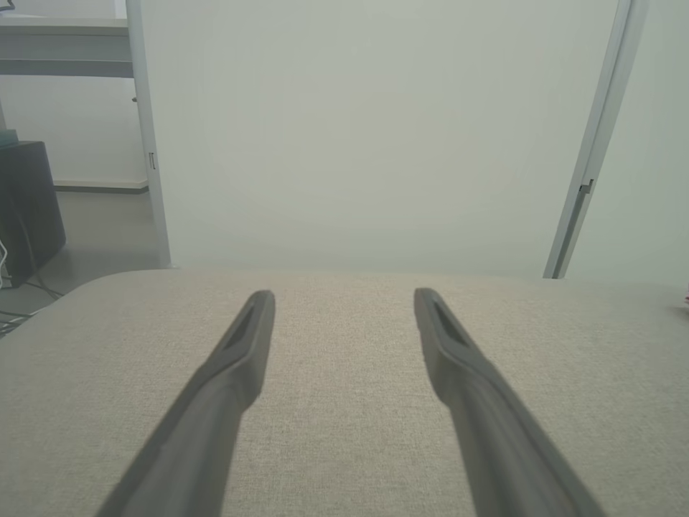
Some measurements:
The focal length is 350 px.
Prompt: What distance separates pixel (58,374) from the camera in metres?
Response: The camera is 0.312 m from pixel (58,374).

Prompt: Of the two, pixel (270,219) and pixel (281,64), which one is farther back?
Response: I think pixel (270,219).

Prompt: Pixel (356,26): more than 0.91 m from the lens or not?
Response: No

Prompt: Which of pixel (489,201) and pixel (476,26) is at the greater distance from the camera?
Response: Pixel (489,201) lies farther out.

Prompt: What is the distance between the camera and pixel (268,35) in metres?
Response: That's 0.706 m.

